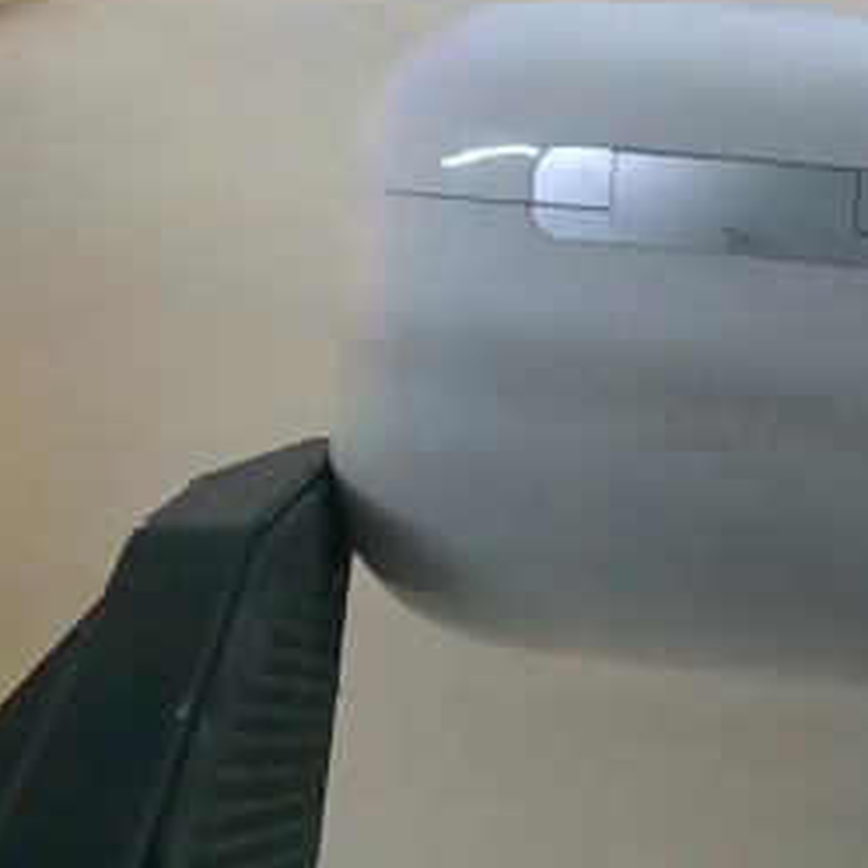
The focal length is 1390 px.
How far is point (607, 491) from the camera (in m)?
0.088
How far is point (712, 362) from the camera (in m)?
0.086
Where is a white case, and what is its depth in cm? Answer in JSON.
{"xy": [743, 316], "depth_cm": 8.6}
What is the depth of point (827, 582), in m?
0.087
